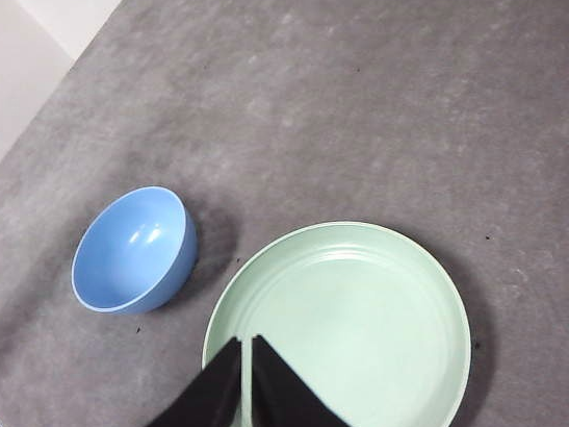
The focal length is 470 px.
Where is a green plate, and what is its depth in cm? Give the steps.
Location: (361, 324)
Opposite edges: (203, 352), (470, 341)
Apparent span = sqrt((470 - 203)^2 + (352 - 341)^2) = 267 px
Real span: about 19.7 cm
Depth = focal length * real span / apparent span = 470 * 19.7 / 267 = 34.7 cm
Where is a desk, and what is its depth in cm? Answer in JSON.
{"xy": [340, 106], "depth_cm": 48.5}
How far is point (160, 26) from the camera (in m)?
0.766
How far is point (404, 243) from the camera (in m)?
0.350
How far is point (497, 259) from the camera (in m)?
0.337
